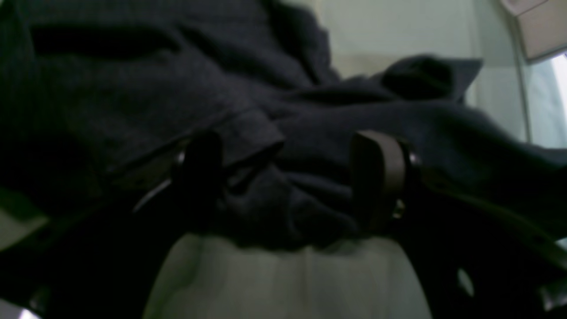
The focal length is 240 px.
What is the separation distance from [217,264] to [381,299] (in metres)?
0.133

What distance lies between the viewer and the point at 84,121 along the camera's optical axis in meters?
0.110

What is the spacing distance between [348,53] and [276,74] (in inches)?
3.45

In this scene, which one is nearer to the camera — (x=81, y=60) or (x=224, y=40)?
(x=81, y=60)

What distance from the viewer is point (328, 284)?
0.176 m

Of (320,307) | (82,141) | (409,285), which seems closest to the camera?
(82,141)

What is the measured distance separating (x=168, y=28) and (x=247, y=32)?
59mm

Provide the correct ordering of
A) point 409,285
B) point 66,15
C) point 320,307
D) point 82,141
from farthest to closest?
point 409,285
point 320,307
point 66,15
point 82,141

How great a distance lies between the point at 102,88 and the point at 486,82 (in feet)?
1.413

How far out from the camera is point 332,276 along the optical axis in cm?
17.9

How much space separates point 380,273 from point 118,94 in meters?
0.215

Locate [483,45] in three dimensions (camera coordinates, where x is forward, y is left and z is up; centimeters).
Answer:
(34.3, -28.3, 16.9)

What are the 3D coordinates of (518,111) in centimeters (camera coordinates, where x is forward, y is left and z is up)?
(35.4, -34.4, 7.5)

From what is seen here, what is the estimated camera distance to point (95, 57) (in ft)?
0.448

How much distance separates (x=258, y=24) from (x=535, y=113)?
457 mm

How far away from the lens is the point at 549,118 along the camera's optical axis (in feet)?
1.287

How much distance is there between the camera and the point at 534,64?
409 millimetres

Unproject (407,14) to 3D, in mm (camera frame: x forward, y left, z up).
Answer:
(275, -137, 170)

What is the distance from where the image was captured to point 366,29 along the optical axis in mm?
244

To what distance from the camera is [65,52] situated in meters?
0.134

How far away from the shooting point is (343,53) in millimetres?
226

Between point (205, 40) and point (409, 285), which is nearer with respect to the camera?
point (205, 40)

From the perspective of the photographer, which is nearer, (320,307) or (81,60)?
(81,60)
